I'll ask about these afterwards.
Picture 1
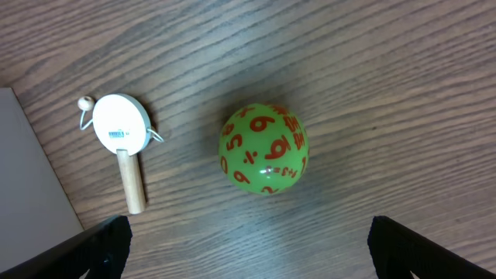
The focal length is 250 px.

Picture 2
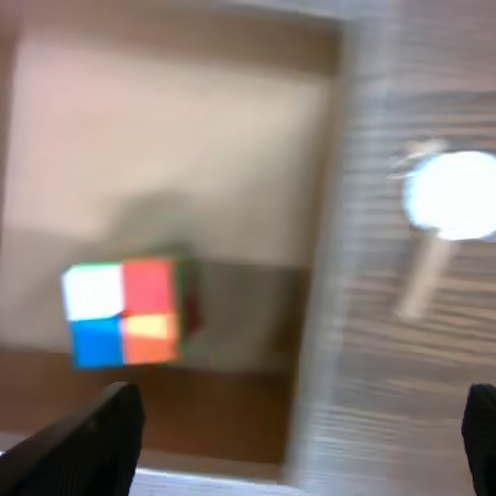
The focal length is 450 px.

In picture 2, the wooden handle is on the right.
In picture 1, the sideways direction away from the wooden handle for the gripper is right.
